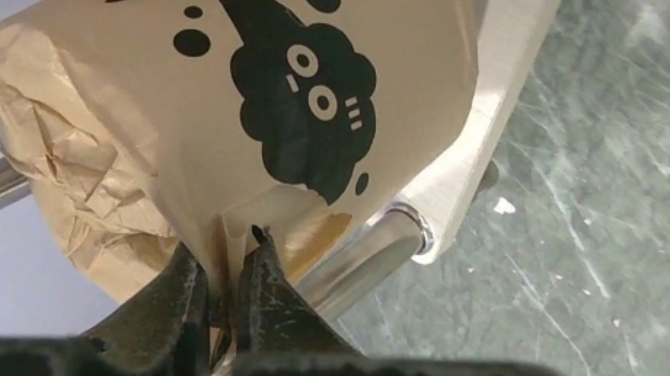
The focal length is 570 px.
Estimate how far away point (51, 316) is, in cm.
59.2
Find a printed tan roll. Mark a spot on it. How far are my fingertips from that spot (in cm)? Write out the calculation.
Where the fingertips would meet: at (265, 245), depth ≈ 14.9 cm
Printed tan roll: at (214, 88), depth ≈ 11.4 cm
Ahead = object depth − fingertip depth = 11.4 − 14.9 = -3.5 cm
Right of the fingertips ≈ -1.0 cm
Down from the fingertips ≈ -3.6 cm
Total distance = √(ahead² + right² + down²) = √((-3.5)² + (-1.0)² + (-3.6)²) = 5.1 cm
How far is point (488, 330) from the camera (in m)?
0.385
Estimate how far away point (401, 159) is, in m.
0.151
